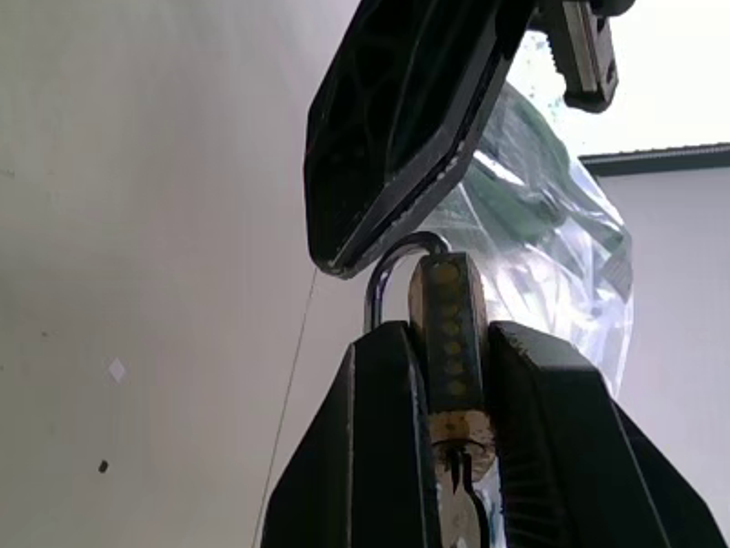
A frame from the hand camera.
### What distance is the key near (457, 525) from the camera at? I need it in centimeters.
The depth is 8.2 centimeters.

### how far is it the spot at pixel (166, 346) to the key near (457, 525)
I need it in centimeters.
Close to 15.9 centimeters.

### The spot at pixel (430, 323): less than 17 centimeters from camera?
Yep.

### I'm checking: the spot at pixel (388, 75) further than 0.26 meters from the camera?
Nope.

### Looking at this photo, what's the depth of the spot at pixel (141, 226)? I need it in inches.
Around 8.4 inches.

